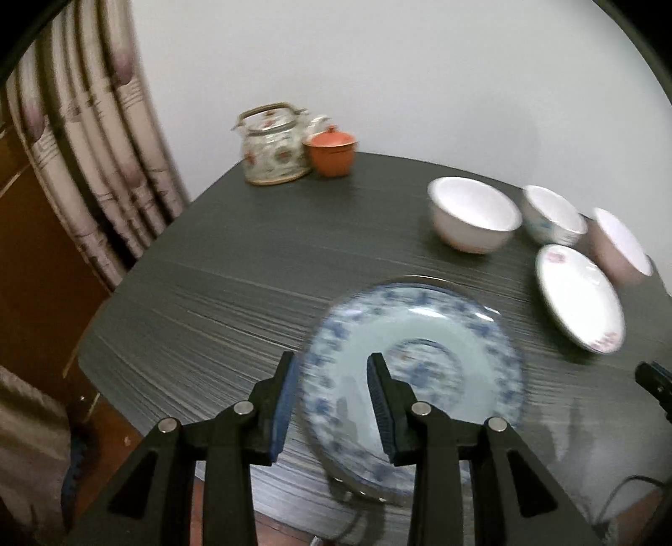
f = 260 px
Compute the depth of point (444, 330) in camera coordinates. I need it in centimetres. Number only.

21.4

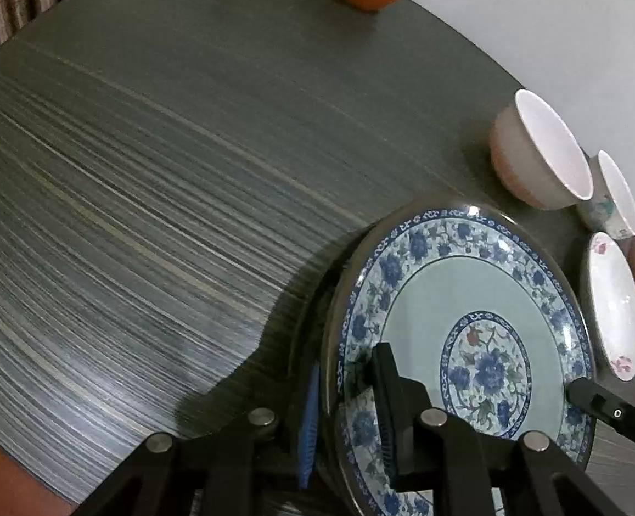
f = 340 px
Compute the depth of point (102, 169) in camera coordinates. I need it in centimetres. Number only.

15.5

